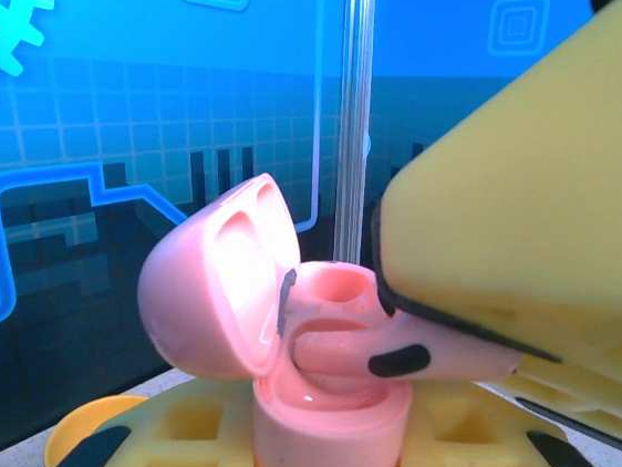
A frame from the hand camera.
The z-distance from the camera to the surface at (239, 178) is 63.5 cm.
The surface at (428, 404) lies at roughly 6.7 cm from the camera.
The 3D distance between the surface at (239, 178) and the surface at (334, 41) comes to 29.3 cm.
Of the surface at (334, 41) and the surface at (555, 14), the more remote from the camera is the surface at (334, 41).
